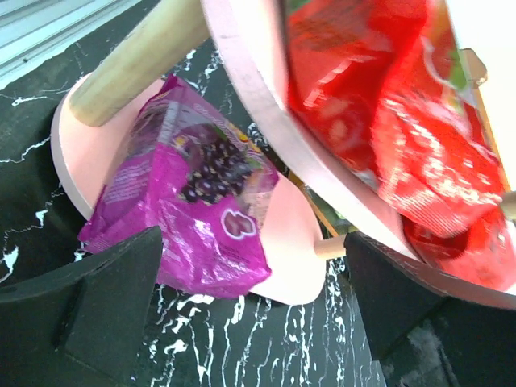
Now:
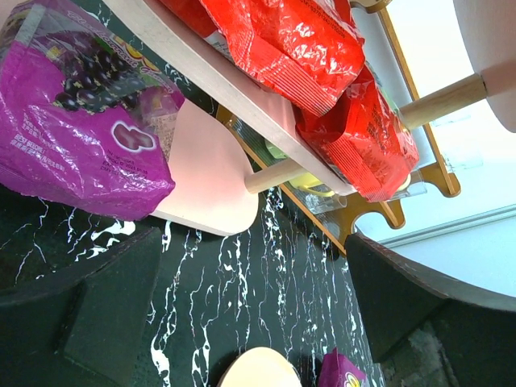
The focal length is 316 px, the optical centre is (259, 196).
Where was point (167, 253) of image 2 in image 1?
[240, 323]
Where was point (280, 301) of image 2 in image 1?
[339, 377]
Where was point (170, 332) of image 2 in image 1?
out of view
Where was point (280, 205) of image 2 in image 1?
[342, 267]
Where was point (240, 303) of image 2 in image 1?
[302, 379]
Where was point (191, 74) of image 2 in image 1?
[326, 194]
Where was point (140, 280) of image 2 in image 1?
on the gripper
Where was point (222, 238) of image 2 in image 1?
[289, 306]
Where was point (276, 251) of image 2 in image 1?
[337, 320]
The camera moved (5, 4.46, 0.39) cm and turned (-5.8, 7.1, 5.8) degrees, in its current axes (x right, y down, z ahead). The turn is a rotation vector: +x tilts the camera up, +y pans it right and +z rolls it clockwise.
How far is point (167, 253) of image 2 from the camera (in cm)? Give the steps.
In image 1: (240, 323)
Lens distortion: small
With the camera's turn undone = (240, 323) rotated by (5.8, -7.1, -5.8) degrees = (213, 292)
Shift in x = 213 - 167 = 46 px
Pixels from centre = 213 - 259 = -46 px
Depth = (focal length * move right - pixels from centre * move ahead) / shift = (316 * 5 - (-46) * 0.39) / 46 = (1580 - (-17.94)) / 46 = 1597.94 / 46 = 34.7 cm
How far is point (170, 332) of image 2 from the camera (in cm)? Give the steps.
In image 1: out of view, so can't triangulate
Depth: about 31.5 cm
